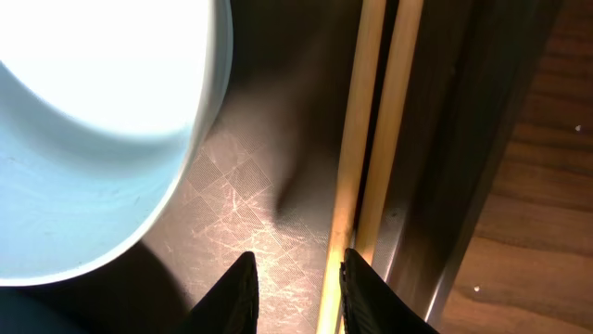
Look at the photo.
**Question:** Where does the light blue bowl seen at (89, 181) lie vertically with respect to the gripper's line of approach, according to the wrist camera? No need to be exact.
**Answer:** 1 in up

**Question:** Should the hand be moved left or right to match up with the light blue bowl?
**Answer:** left

